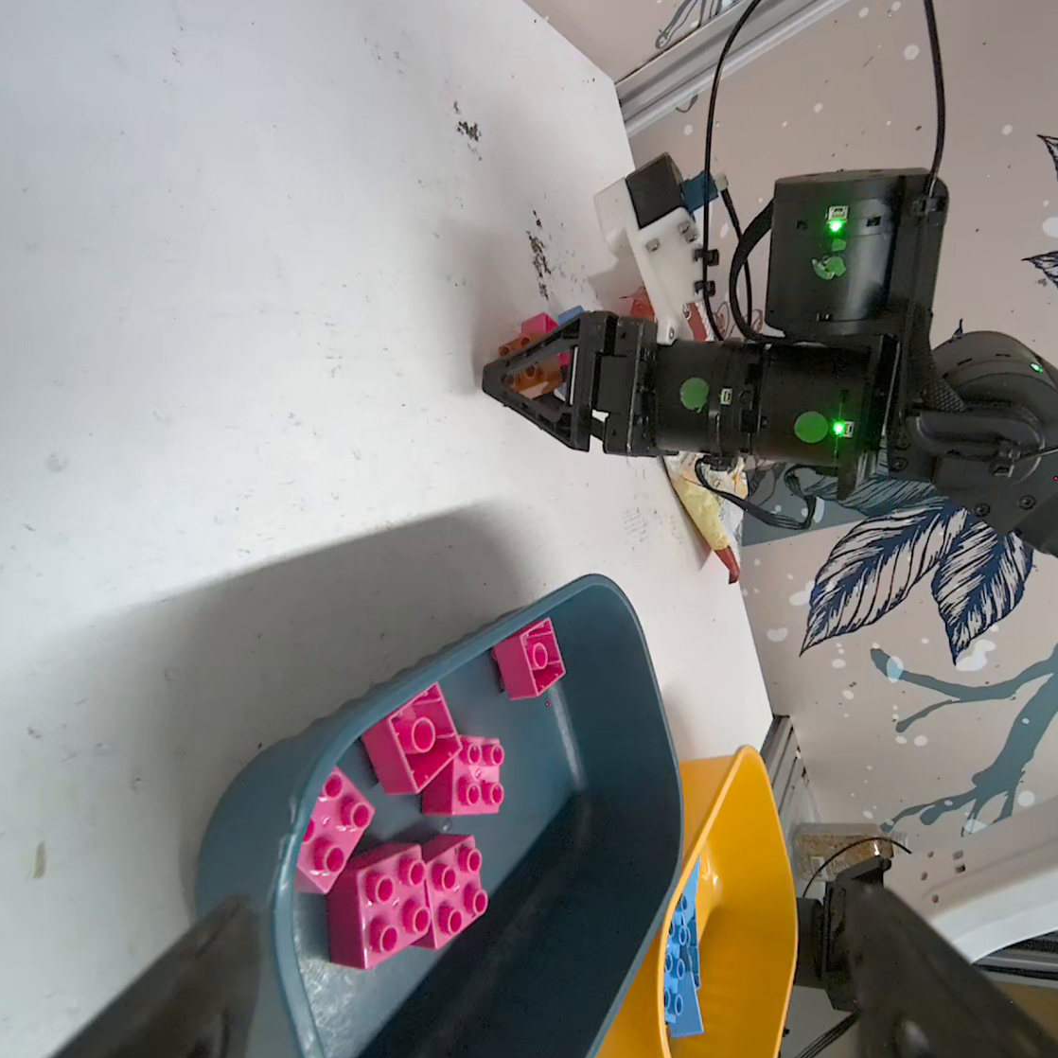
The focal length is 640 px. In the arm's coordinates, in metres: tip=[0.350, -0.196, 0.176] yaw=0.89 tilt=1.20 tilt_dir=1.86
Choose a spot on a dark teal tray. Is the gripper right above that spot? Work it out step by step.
Dark teal tray: at (448, 1043)
Where the gripper would land: (70, 894)
Gap right in the picture ≈ 0.150 m
Gap up in the picture ≈ -0.058 m
Picture right, in the arm's axes = (cos(yaw), sin(yaw)) = (cos(0.89), sin(0.89)) = (0.629, 0.777)
Picture up, in the arm's axes = (-sin(yaw), cos(yaw)) = (-0.777, 0.629)
Move = gap right · picture right + gap up · picture up = 0.150 · (0.629, 0.777) + (-0.058) · (-0.777, 0.629) = (0.139, 0.080) m
Target = tip + move = (0.350, -0.196) + (0.139, 0.080) = (0.489, -0.116) m
Length of the move = √(0.139² + 0.080²) = 0.160 m
Lined up (within 0.02 m)? 0.160 ≥ 0.02, so no
